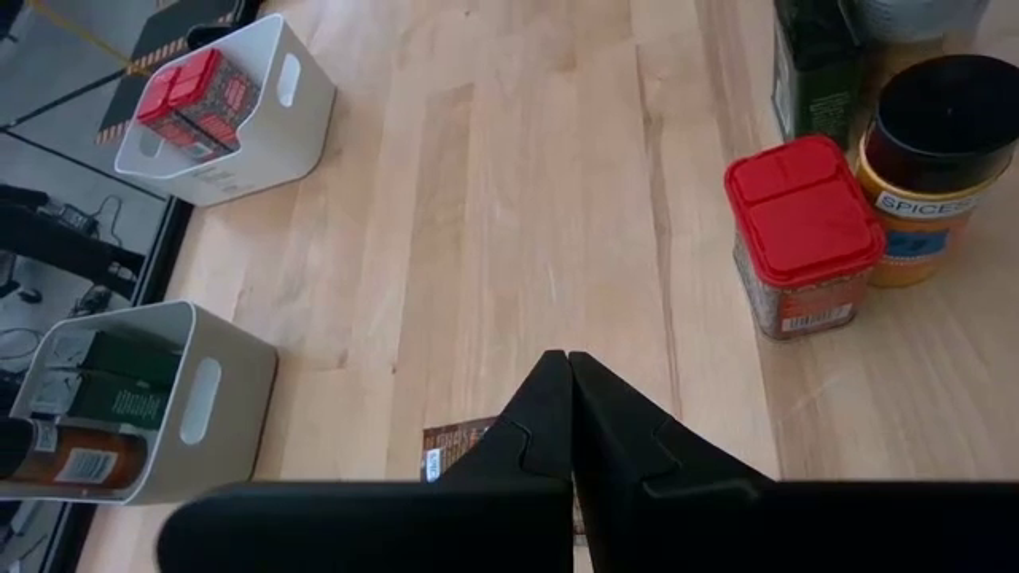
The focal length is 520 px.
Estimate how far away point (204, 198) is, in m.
0.53
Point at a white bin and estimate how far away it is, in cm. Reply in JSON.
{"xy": [281, 134], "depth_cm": 45.9}
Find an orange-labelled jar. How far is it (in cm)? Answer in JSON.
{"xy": [54, 454], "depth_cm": 37.7}
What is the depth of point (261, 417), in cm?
39.5
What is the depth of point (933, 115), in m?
0.18
